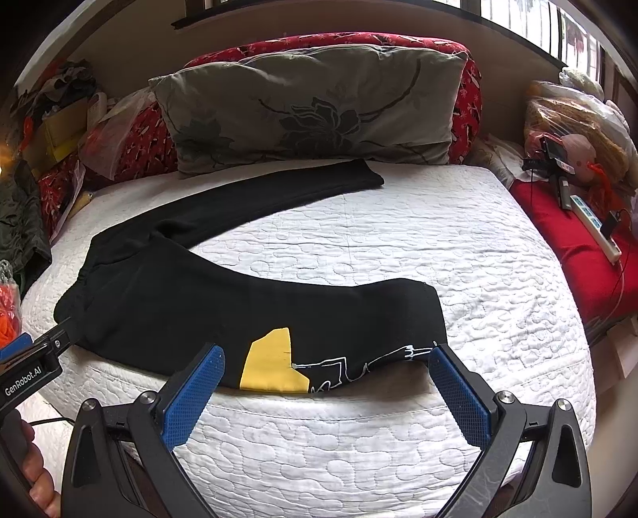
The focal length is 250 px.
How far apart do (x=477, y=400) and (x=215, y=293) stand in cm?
25.4

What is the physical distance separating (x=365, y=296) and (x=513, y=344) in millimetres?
181

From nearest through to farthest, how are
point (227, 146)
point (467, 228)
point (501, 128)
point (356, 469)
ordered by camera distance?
point (356, 469) < point (467, 228) < point (227, 146) < point (501, 128)

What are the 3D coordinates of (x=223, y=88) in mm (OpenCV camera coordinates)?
(-196, -359, 344)

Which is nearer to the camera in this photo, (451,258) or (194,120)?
(451,258)

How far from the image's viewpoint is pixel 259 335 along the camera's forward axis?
22.3 cm

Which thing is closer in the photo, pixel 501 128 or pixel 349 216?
pixel 349 216

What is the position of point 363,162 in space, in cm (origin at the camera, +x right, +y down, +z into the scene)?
(7.3, -21.0, 42.6)

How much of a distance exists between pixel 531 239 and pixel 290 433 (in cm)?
45.1

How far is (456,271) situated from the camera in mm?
271

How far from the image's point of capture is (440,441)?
15.9cm

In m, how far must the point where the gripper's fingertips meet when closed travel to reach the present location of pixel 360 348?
0.089

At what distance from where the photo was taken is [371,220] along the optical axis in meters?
0.332

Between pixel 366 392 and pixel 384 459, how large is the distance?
2.54 inches

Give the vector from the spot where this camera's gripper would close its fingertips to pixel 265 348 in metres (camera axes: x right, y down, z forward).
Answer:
(-0.056, 0.032, 0.086)

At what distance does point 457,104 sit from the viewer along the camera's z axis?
0.422 metres

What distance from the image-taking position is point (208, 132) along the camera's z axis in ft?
1.382

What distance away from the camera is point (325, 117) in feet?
1.316

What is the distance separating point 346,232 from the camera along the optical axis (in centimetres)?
31.7

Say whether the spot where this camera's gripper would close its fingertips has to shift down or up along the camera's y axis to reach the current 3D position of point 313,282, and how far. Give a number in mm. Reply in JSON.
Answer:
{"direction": "up", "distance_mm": 27}

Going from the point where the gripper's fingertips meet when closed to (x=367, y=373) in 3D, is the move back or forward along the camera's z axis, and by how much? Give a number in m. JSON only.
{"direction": "forward", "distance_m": 0.074}

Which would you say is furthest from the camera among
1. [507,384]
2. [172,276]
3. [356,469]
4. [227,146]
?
[227,146]

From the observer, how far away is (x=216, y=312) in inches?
9.29

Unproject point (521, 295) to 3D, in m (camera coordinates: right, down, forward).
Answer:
(0.253, 0.027, 0.241)

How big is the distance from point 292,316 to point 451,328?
0.163 m

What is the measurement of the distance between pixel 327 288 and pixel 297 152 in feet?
1.180

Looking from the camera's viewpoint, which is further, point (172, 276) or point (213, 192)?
point (213, 192)
